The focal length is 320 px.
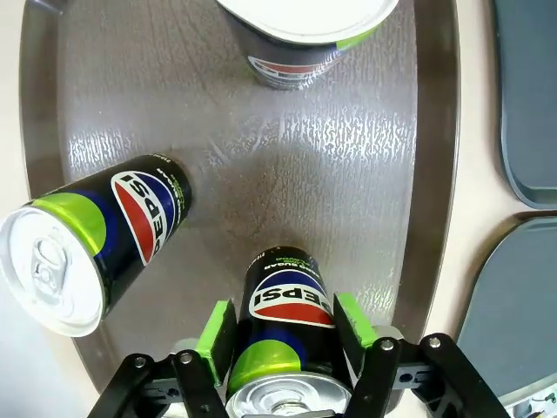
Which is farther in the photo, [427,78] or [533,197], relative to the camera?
[533,197]

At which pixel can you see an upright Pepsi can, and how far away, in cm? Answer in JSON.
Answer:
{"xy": [291, 300], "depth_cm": 13.5}

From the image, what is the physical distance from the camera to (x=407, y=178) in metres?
0.195

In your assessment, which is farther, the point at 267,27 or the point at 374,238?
the point at 374,238

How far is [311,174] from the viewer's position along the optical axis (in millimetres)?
194

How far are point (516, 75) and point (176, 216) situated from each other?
253mm

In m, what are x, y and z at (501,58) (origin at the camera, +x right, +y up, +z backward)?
(0.160, 0.110, -0.165)

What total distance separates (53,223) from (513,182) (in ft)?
0.889

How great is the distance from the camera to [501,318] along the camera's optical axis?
23.5cm

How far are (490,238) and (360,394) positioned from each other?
0.202m

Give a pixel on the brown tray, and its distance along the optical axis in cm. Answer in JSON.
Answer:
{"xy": [365, 175], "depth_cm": 19.4}

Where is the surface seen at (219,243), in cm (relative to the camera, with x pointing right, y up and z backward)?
(-3.9, -2.0, -20.9)

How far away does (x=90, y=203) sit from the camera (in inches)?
3.90

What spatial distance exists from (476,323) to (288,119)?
0.239m

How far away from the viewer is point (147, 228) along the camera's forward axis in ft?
0.411

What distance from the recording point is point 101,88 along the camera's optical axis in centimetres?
17.5

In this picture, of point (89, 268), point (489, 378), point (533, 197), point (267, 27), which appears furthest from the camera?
point (489, 378)

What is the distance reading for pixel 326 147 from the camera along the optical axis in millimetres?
189

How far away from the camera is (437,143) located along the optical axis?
0.580 ft
